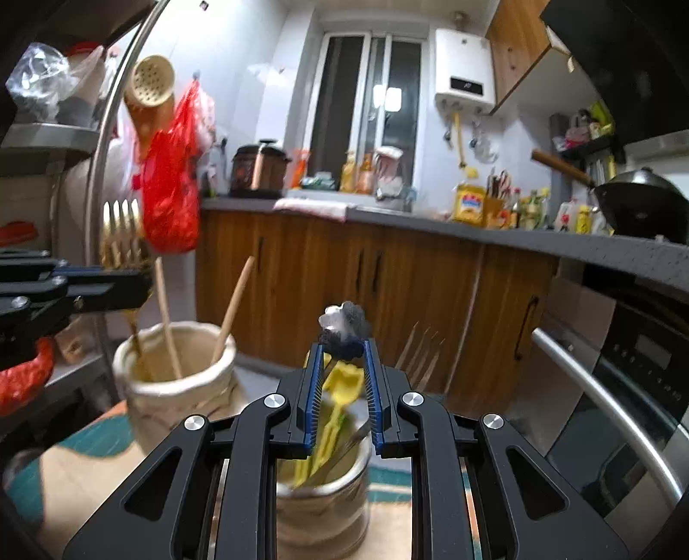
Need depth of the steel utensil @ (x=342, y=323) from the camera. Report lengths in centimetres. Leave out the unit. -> 12.7
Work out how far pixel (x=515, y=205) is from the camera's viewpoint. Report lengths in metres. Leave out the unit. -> 0.975
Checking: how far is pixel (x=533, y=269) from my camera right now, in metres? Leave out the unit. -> 0.487
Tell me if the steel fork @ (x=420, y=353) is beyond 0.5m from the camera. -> yes
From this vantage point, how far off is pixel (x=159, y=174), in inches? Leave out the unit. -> 25.7
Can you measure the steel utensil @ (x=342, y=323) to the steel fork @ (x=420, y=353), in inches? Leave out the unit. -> 37.5
